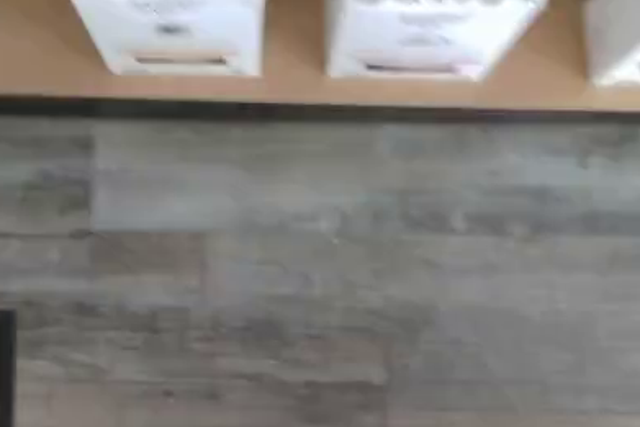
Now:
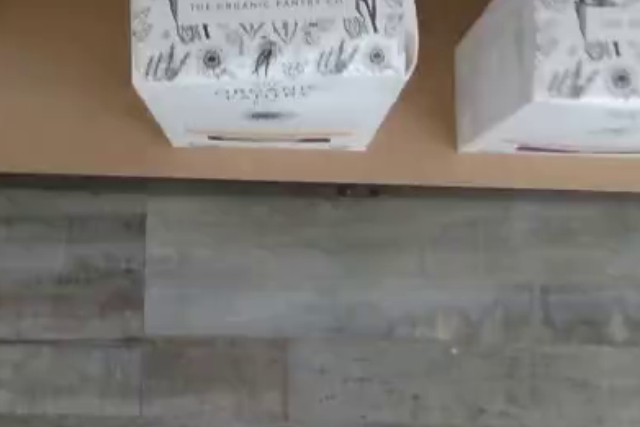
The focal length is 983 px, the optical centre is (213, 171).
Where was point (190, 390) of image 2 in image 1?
[128, 271]
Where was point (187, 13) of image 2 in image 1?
out of view
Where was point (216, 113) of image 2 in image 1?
[133, 26]
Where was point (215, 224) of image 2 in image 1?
[149, 144]
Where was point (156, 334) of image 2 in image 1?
[101, 228]
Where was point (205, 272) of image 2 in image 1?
[141, 180]
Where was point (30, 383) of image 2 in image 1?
[1, 267]
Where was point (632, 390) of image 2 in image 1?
[471, 267]
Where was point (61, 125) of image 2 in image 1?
[26, 57]
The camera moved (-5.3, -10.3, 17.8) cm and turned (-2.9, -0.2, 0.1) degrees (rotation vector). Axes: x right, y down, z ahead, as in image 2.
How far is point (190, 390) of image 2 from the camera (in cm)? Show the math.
Same point in image 1: (128, 271)
Lens distortion: small
Corrected for the turn = (128, 271) rotated by (2.9, 0.2, -0.1) degrees = (132, 221)
Parallax in y = 221 − 390 = -169 px
Pixels from centre = 221 − 171 = 50 px
Depth = (focal length × move down − pixels from centre × move ahead) ÷ parallax = (983 × (-10.3) − 50 × 17.8) ÷ (-169) = (-10124.9 − 890) ÷ (-169) = -11014.9 ÷ (-169) = 65.2 cm
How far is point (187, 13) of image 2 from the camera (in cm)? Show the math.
Same point in image 1: out of view, so can't triangulate
Estimated depth ≈ 42.9 cm
